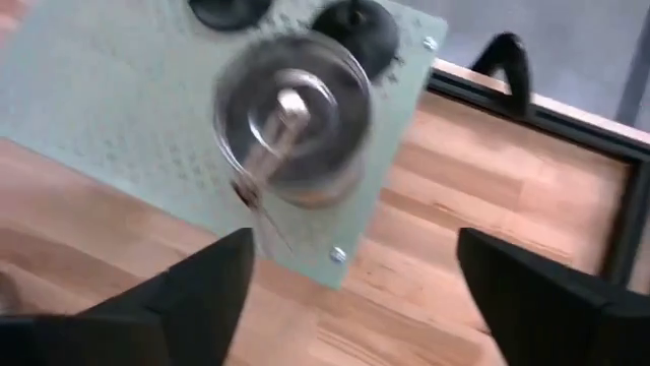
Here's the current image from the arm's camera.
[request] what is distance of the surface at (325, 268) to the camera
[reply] 0.226m
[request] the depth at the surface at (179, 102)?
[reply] 0.248m
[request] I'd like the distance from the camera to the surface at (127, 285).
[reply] 0.363m
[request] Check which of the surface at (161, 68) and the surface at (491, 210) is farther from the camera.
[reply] the surface at (491, 210)
